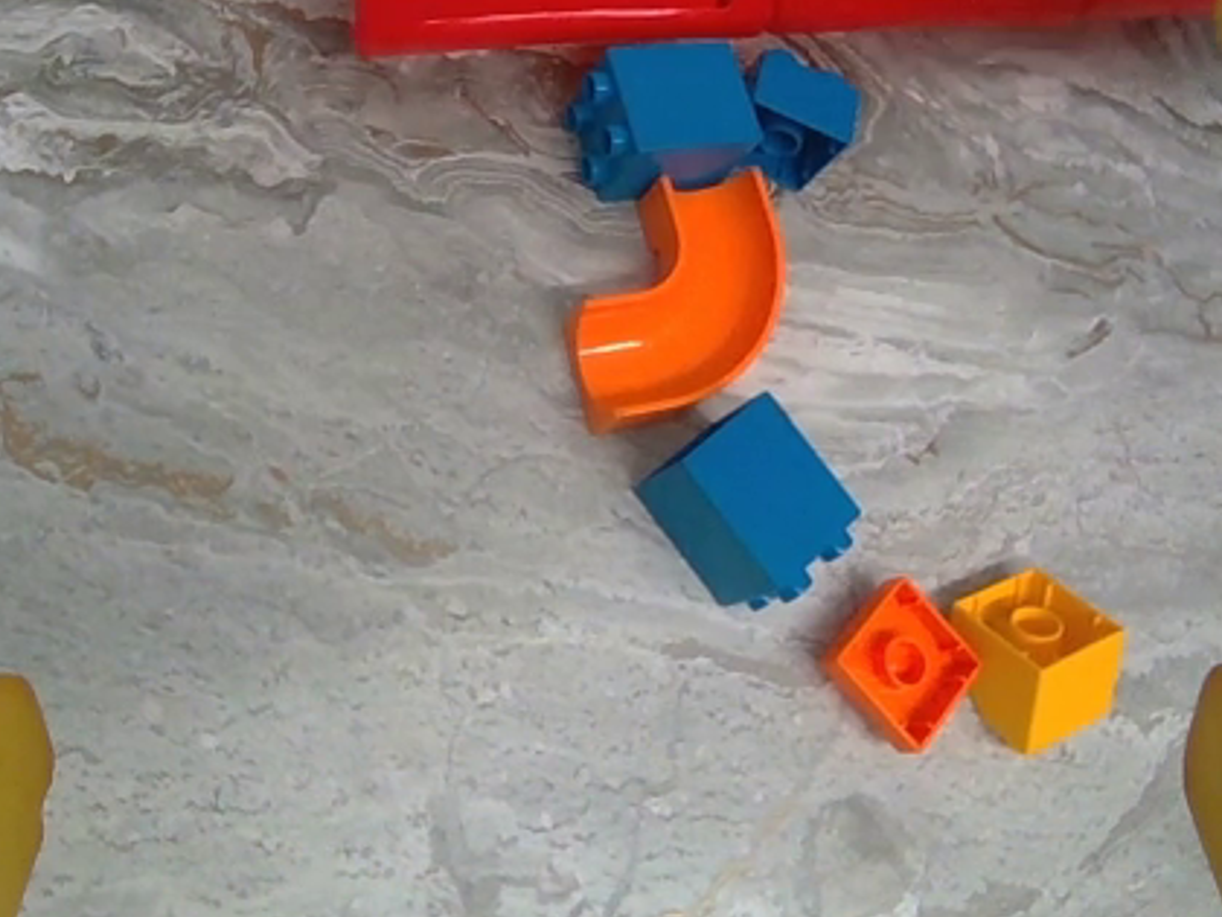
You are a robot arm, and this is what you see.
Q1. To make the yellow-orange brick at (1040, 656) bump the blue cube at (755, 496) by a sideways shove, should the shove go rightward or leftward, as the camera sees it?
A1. leftward

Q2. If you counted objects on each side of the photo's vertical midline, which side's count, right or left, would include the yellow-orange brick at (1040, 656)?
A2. right

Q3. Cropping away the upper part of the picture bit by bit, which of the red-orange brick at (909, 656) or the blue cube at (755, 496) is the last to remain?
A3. the red-orange brick

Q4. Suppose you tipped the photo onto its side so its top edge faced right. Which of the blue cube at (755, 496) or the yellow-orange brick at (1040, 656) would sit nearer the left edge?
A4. the yellow-orange brick

